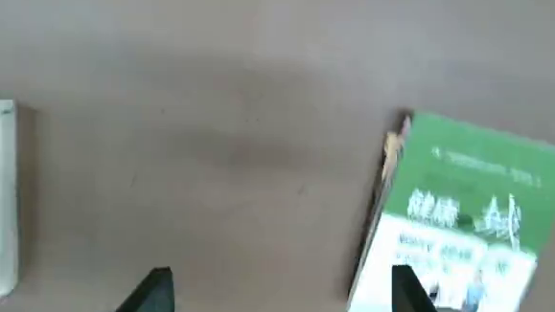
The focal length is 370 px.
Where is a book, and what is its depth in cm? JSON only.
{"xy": [472, 198], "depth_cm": 37.7}
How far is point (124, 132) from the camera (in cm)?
42.5
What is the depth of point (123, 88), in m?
0.41
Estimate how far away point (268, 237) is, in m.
0.44
